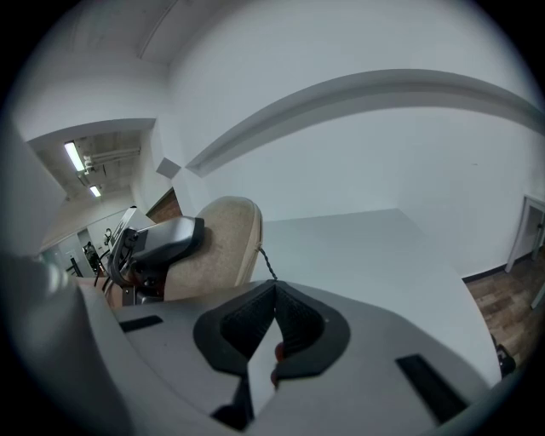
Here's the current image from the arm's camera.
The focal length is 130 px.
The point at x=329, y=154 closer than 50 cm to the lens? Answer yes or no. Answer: No.
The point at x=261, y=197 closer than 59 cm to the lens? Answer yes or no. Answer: No.
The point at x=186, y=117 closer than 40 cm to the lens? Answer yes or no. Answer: No.
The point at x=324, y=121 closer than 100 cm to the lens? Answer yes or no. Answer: Yes.
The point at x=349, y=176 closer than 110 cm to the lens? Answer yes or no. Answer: Yes.
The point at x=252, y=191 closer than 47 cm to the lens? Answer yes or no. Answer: No.
